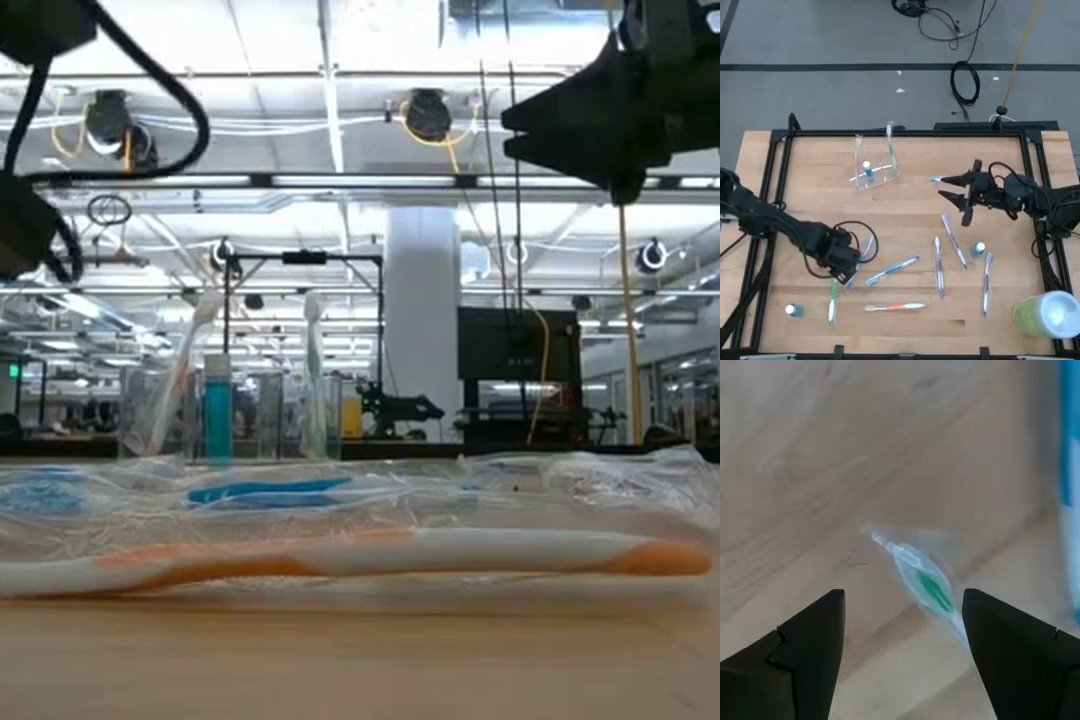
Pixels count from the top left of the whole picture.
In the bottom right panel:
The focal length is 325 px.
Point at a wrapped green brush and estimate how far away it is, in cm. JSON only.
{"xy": [925, 584], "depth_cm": 13.2}
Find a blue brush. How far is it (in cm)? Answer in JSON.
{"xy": [1075, 490], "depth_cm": 11.4}
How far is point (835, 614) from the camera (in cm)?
8.9
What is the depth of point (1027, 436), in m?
0.109
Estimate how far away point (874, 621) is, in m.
0.139
